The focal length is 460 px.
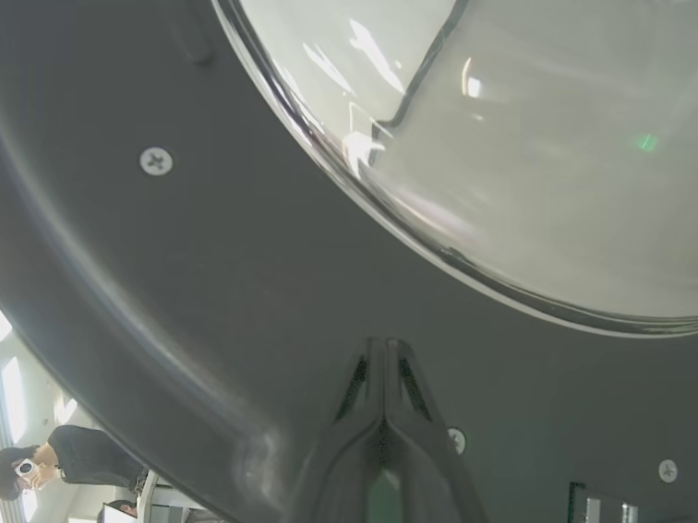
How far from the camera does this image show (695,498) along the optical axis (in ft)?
0.36

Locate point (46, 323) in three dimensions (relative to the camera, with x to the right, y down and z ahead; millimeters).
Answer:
(-61, 13, 92)

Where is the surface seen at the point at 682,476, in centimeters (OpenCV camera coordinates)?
(8.9, 5.7, 11.0)

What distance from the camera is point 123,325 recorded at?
3.80 inches

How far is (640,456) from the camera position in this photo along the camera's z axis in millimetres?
109

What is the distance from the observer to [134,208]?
10.6 centimetres

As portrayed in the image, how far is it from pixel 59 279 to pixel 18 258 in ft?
0.03

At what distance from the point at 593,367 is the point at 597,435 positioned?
0.062 ft

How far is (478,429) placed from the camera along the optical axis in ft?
0.34

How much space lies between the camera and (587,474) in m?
0.11

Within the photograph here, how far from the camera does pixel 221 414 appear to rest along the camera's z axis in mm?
98

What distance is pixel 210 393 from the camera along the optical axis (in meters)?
0.10

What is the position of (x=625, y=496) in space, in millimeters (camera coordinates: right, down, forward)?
(72, 61, 107)

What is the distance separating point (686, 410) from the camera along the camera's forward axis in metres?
0.12

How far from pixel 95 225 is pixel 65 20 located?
5.2 cm

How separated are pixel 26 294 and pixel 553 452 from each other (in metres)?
0.12
